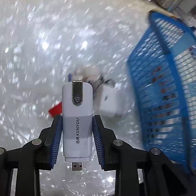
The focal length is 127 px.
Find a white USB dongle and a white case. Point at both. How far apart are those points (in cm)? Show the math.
White USB dongle: at (77, 114), depth ≈ 11.4 cm
White case: at (109, 103), depth ≈ 22.3 cm
Gap across the image ≈ 5.7 cm
Depth gap = 22.3 - 11.4 = 10.9 cm
Distance = √(gap across the image² + depth gap²) = √(5.7² + 10.9²) = 12.3 cm
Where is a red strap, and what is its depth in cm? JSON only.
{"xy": [55, 109], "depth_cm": 21.7}
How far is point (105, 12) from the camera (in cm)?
34.9
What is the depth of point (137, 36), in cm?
34.2
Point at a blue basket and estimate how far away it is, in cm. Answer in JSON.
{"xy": [174, 93], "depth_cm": 15.1}
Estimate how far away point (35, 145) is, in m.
0.07
